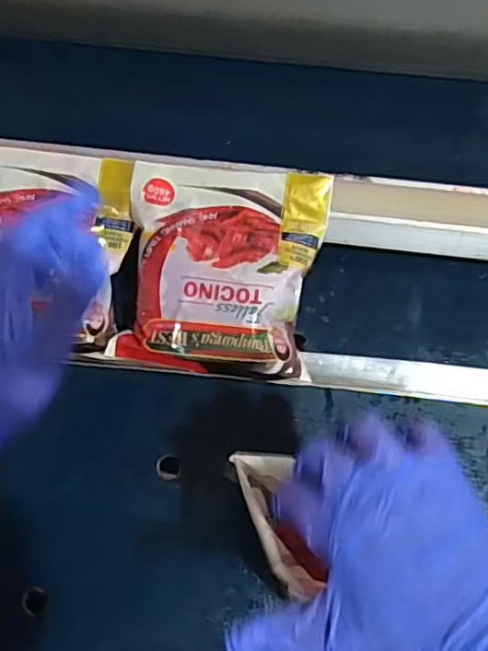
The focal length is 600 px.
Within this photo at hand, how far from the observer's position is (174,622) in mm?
426

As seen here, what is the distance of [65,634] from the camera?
412 mm

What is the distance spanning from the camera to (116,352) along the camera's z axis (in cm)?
43.4

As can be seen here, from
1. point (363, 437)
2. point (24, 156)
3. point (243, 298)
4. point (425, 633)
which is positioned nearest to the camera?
point (425, 633)

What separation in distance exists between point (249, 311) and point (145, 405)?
112 millimetres

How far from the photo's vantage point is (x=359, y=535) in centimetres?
27.8

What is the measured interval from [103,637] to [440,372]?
31.6 cm

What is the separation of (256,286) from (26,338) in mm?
178

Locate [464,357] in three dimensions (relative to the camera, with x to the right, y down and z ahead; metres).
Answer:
(0.171, 0.026, 0.477)

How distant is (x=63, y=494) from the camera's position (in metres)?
0.437

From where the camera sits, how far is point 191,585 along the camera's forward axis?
1.430ft

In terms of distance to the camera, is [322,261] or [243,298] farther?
[322,261]

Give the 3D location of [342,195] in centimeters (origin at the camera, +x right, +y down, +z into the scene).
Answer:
(7.3, -9.6, 46.2)

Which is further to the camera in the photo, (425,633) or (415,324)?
(415,324)

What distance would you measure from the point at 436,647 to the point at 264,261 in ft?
0.872

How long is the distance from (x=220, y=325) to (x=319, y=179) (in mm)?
134

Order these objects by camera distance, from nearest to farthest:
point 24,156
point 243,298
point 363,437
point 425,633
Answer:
point 425,633 < point 363,437 < point 243,298 < point 24,156

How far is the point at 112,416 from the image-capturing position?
1.485ft

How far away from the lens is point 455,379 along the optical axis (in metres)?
0.463

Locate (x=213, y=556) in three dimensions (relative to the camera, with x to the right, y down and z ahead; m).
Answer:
(-0.023, 0.173, 0.442)

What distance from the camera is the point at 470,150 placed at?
524 mm

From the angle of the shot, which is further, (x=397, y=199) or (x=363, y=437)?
(x=397, y=199)

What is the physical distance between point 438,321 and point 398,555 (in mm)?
248
